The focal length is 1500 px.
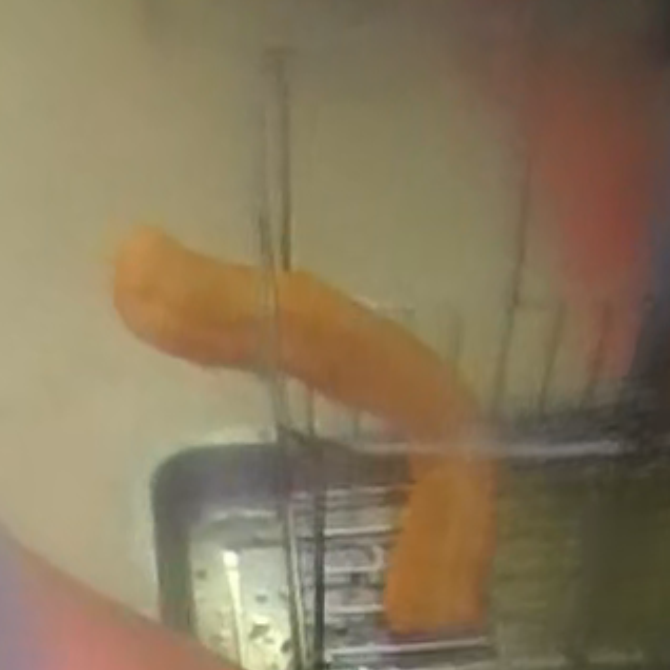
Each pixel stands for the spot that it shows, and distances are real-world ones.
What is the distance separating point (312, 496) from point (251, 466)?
0.037 meters

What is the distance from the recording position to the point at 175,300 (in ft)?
2.117

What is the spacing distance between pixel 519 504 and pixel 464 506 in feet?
0.316

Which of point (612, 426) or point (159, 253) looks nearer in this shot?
point (159, 253)

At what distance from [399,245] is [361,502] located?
0.854ft

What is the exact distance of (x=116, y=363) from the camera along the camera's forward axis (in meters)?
0.904

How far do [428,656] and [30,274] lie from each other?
33.8 cm

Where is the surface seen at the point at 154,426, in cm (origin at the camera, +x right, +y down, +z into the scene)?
(-11.0, 5.6, 91.4)

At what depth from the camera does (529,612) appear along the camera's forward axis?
79.1cm

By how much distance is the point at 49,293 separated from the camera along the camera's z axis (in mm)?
930

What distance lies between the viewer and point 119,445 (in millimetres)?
939

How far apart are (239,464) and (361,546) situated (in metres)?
0.081

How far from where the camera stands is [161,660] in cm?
32.2

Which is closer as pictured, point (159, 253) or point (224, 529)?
point (159, 253)

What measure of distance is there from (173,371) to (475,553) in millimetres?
218

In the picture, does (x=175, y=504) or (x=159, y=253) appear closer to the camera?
(x=159, y=253)

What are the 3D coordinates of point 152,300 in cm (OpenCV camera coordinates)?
(-7.8, -1.5, 64.9)

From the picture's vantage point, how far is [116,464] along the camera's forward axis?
948 mm

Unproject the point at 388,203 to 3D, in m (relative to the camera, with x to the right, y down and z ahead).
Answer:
(0.036, -0.087, 1.008)

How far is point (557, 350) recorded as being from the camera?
81.5 cm

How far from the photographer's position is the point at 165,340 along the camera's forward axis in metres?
0.666
